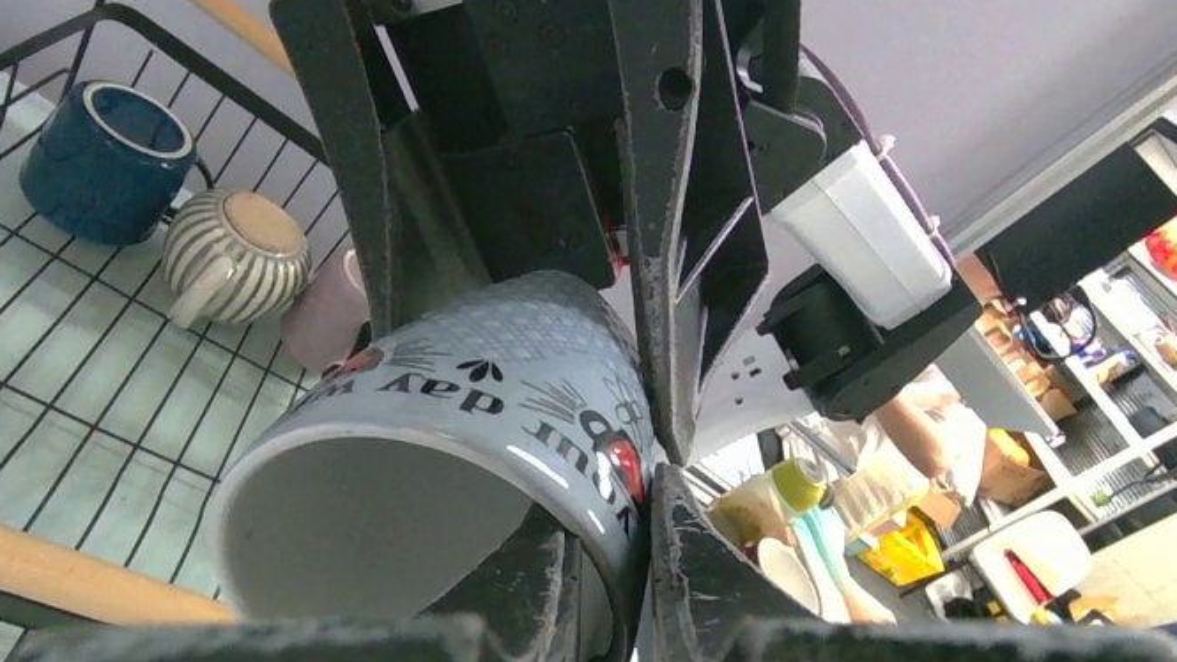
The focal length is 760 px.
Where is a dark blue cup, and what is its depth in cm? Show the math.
Position in the image: (114, 154)
Edge pixels: (68, 233), (148, 95)
Apparent span = sqrt((148 - 68)^2 + (233 - 95)^2) = 160 px
Real span ≈ 11.5 cm
Distance from the camera = focal length * real span / apparent span = 760 * 11.5 / 160 = 54.6 cm
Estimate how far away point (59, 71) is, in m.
0.549
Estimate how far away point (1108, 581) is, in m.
3.523
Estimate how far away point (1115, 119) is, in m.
0.725
